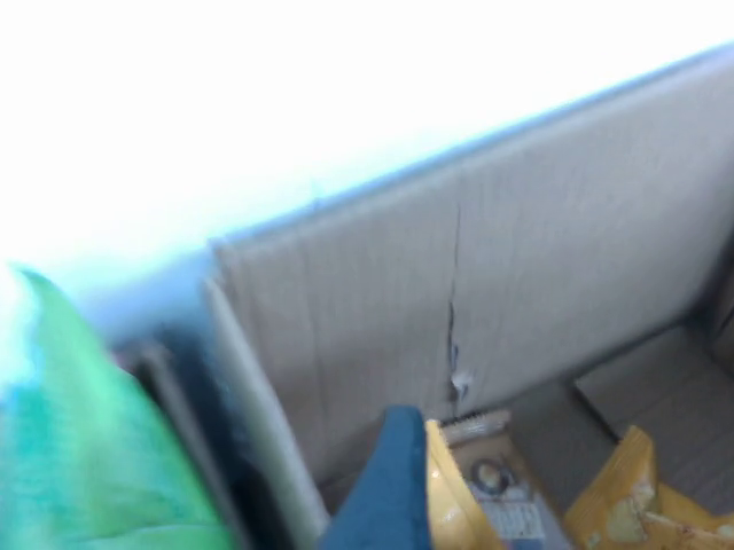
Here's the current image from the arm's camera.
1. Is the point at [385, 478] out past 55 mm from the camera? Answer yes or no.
Yes
